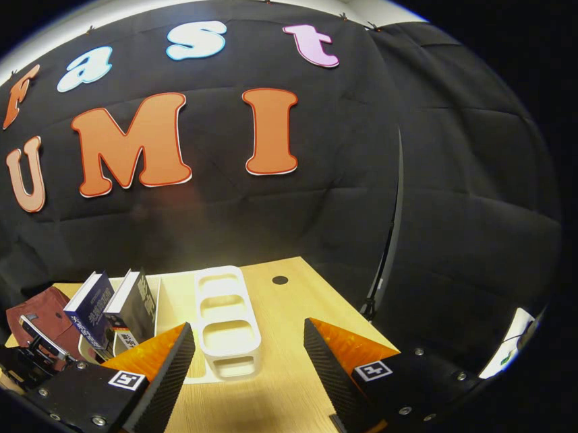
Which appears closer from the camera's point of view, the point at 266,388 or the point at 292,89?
the point at 266,388

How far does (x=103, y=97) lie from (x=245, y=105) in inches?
17.25

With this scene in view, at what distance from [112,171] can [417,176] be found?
3.487 ft

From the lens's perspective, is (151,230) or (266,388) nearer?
(266,388)

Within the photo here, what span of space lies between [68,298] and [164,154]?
0.625 metres

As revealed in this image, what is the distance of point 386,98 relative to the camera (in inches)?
27.98

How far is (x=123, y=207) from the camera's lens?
51.6cm

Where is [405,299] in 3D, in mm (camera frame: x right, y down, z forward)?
(564, 407, 834)

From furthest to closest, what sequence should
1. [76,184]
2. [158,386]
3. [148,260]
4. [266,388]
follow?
[148,260] > [76,184] > [266,388] > [158,386]

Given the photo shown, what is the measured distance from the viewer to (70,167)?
38.6cm

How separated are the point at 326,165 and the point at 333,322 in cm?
56.4

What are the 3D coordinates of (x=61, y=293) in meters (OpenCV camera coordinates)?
(-0.670, 0.263, 0.330)

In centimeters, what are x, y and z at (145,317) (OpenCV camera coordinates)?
(-28.1, 23.6, 32.2)

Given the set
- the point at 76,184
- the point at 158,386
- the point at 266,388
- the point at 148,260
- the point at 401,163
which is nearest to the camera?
the point at 158,386

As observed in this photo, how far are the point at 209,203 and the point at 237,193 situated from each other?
3.63 inches

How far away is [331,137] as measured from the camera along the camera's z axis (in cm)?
70.2

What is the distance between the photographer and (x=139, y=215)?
0.552 m

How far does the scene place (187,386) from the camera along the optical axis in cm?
27.3

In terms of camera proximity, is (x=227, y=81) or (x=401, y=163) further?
(x=401, y=163)

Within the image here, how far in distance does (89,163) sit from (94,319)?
0.504 metres

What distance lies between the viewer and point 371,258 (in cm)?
98.0

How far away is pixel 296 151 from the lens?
2.217 ft

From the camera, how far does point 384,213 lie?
0.910m
